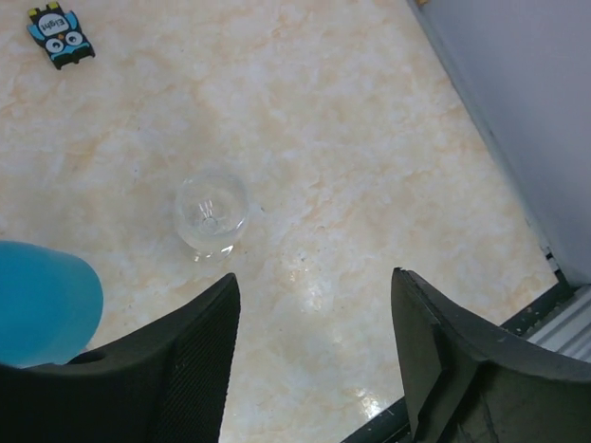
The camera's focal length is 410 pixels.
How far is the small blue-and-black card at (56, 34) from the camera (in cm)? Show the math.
True span ≈ 5.2 cm
Edges: (38, 45), (79, 23)
Span in pixels = √((79 − 38)² + (45 − 23)²) = 47 px
Depth = focal length × true span / span in pixels = 410 × 5.2 / 47 = 45.4 cm
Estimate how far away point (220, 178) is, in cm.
51.7
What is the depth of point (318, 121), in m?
0.577
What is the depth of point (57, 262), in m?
0.258
